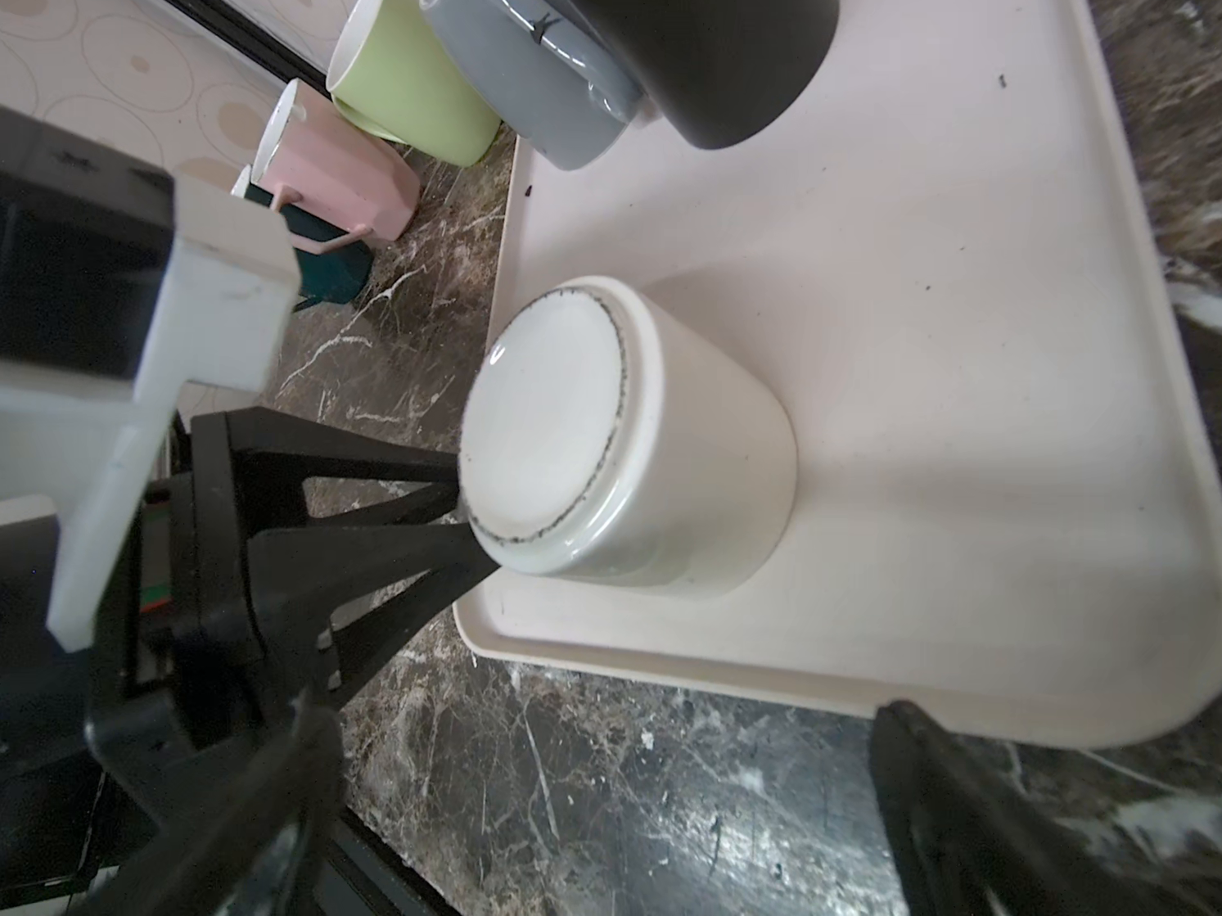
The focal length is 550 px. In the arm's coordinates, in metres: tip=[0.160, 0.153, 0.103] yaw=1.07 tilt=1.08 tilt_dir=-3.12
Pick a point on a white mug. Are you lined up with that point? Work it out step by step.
White mug: at (625, 439)
Where the gripper would land if lowered straight down: (810, 709)
Gap right in the picture ≈ -0.007 m
Gap up in the picture ≈ 0.057 m
Picture right, in the arm's axes = (cos(yaw), sin(yaw)) = (cos(1.07), sin(1.07)) = (0.480, 0.877)
Picture up, in the arm's axes = (-sin(yaw), cos(yaw)) = (-0.877, 0.480)
Move = gap right × picture right + gap up × picture up = -0.007 × (0.480, 0.877) + 0.057 × (-0.877, 0.480) = (-0.053, 0.021) m
Goal = tip + move = (0.160, 0.153) + (-0.053, 0.021) = (0.107, 0.174) m
Length of the move = √((-0.053)² + 0.021²) = 0.057 m
Lined up (within 0.02 m)? 0.057 ≥ 0.02, so no
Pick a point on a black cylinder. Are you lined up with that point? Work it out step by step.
Black cylinder: at (713, 10)
Where the gripper would land if lowered straight down: (810, 709)
Gap right in the picture ≈ 0.016 m (measured parallel to the ground, though from here the point appears left of the landing spot)
Gap up in the picture ≈ 0.210 m
Picture right, in the arm's axes = (cos(yaw), sin(yaw)) = (cos(1.07), sin(1.07)) = (0.480, 0.877)
Picture up, in the arm's axes = (-sin(yaw), cos(yaw)) = (-0.877, 0.480)
Move = gap right × picture right + gap up × picture up = 0.016 × (0.480, 0.877) + 0.210 × (-0.877, 0.480) = (-0.176, 0.115) m
Goal = tip + move = (0.160, 0.153) + (-0.176, 0.115) = (-0.016, 0.268) m
Length of the move = √((-0.176)² + 0.115²) = 0.210 m
Lined up (within 0.02 m)? 0.210 ≥ 0.02, so no
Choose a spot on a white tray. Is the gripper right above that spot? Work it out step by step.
White tray: at (909, 252)
Where the gripper would land if lowered straight down: (810, 709)
Gap right in the picture ≈ 0.048 m
Gap up in the picture ≈ 0.125 m
Picture right, in the arm's axes = (cos(yaw), sin(yaw)) = (cos(1.07), sin(1.07)) = (0.480, 0.877)
Picture up, in the arm's axes = (-sin(yaw), cos(yaw)) = (-0.877, 0.480)
Move = gap right × picture right + gap up × picture up = 0.048 × (0.480, 0.877) + 0.125 × (-0.877, 0.480) = (-0.087, 0.102) m
Goal = tip + move = (0.160, 0.153) + (-0.087, 0.102) = (0.073, 0.255) m
Length of the move = √((-0.087)² + 0.102²) = 0.134 m
Lined up (within 0.02 m)? 0.134 ≥ 0.02, so no
